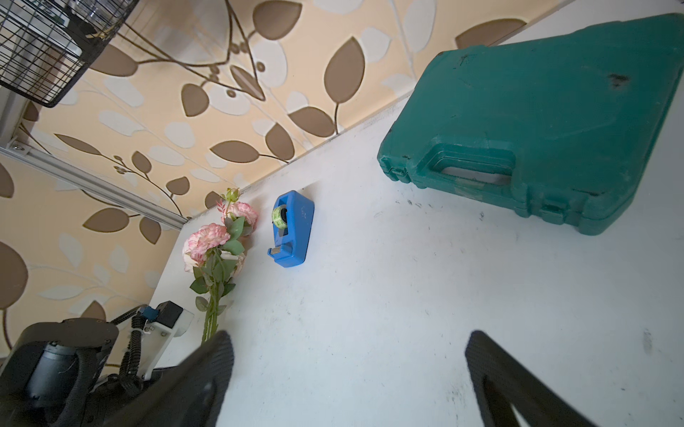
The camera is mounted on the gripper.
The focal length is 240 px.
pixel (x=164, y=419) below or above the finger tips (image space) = below
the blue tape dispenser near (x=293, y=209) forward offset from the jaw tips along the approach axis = 12 in
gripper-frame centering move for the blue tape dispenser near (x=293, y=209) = 4 in to the left; 4 in down
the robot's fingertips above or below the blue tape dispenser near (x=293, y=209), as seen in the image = below
